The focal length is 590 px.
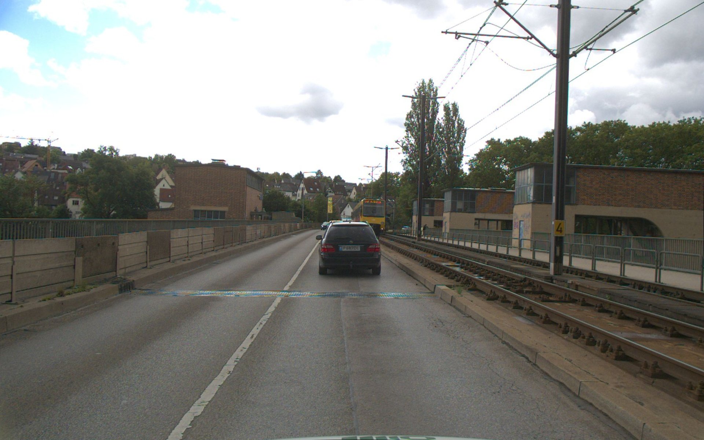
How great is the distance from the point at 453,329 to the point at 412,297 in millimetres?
3594

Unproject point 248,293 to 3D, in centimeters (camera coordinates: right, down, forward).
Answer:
(-223, 150, 1205)

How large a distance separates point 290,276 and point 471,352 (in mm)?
9489

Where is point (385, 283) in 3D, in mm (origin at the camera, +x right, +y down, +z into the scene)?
(684, 1555, 14473)

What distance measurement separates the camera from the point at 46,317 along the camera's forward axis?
862cm

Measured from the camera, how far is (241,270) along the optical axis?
17354 millimetres

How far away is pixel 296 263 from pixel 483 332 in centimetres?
1348

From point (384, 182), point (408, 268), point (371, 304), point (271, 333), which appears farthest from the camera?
point (384, 182)

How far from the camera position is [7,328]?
305 inches

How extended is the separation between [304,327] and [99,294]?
460 cm

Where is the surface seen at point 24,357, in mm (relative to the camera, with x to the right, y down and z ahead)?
(-3518, 1418, 6241)

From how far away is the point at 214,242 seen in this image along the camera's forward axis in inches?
925

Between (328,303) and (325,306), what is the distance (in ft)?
1.04

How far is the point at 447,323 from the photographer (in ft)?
29.3

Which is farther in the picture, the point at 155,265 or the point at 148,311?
the point at 155,265

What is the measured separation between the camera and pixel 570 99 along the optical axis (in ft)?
49.3

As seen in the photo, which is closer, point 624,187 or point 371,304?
point 371,304

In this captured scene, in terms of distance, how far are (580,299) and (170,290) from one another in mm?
8220

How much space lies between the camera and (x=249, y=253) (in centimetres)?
2582

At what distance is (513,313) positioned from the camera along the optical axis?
31.6ft

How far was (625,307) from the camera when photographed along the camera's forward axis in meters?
9.68

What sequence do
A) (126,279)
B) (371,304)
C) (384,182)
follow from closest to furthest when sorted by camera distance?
(371,304)
(126,279)
(384,182)

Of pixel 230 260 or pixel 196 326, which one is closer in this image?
pixel 196 326
